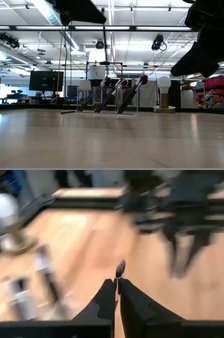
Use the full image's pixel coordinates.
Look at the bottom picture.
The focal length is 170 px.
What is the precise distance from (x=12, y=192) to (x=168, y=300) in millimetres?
3245

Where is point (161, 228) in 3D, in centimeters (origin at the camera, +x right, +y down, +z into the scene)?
(7.6, -3.9, 27.1)

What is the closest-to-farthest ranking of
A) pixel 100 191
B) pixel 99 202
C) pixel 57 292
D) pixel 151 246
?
pixel 57 292 → pixel 151 246 → pixel 99 202 → pixel 100 191

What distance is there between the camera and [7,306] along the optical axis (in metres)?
0.344

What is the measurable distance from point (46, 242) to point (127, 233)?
243 mm

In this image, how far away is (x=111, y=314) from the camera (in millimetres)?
63

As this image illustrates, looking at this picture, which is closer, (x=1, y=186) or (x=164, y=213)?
(x=164, y=213)

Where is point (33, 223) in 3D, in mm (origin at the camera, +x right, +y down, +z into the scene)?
(-283, -109, 593)

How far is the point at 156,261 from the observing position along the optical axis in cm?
40.5

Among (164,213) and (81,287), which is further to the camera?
(81,287)

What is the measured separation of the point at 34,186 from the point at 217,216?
297.5 cm

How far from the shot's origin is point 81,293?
353 mm

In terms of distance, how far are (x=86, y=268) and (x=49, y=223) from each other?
0.885 feet

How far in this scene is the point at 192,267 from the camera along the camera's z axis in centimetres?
38.1

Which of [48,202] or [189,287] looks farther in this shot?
[48,202]

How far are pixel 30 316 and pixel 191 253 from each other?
26.2 cm

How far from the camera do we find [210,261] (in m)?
0.390

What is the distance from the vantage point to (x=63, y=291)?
36.2 cm

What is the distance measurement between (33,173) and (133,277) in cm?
311.7

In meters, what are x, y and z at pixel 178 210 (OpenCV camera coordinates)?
(0.098, -0.064, 0.256)

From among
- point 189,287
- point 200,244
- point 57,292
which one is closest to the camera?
point 200,244

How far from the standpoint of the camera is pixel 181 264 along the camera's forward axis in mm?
279

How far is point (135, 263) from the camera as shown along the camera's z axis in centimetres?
40.5
